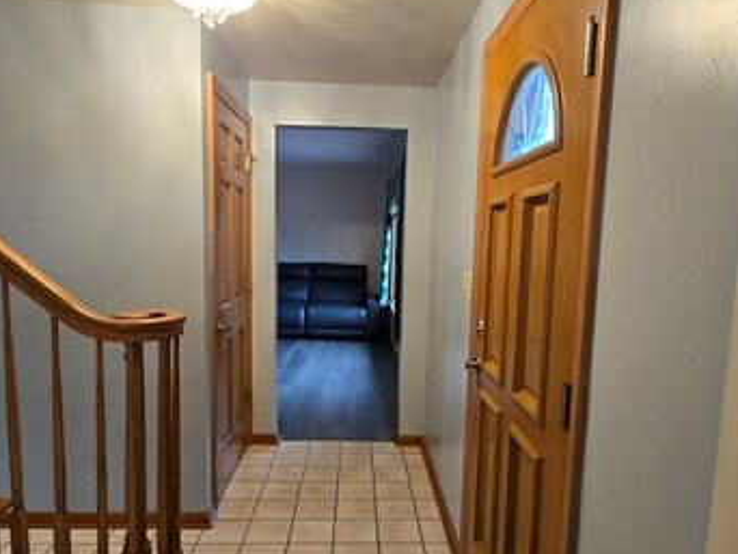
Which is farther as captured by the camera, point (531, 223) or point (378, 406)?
point (378, 406)

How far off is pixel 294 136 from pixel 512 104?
3.91m

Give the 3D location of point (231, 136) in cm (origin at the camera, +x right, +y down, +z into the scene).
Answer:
(-74, -75, 281)

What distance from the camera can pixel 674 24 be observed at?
785 mm

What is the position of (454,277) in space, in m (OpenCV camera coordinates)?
(0.40, 0.01, 2.41)

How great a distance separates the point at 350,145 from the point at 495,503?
438 cm

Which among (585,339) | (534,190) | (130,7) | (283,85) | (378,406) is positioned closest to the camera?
(585,339)

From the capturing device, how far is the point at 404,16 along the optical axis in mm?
2229

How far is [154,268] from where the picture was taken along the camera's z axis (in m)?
2.39

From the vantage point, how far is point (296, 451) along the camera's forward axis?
3355 mm

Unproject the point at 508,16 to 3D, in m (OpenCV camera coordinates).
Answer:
(0.42, -0.79, 1.59)

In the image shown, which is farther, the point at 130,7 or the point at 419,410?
the point at 419,410

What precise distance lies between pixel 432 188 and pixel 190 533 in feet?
7.75

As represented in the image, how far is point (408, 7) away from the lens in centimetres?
215

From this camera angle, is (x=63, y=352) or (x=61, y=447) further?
(x=63, y=352)

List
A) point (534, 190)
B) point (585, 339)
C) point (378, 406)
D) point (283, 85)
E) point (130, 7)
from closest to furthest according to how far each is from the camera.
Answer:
point (585, 339) → point (534, 190) → point (130, 7) → point (283, 85) → point (378, 406)

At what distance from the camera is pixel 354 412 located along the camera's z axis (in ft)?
13.6

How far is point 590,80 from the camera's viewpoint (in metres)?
1.05

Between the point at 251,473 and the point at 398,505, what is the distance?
928 millimetres

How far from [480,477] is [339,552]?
0.86m

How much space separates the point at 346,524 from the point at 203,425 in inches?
33.5

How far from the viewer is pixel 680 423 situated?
719mm

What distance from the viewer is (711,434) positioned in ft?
2.14
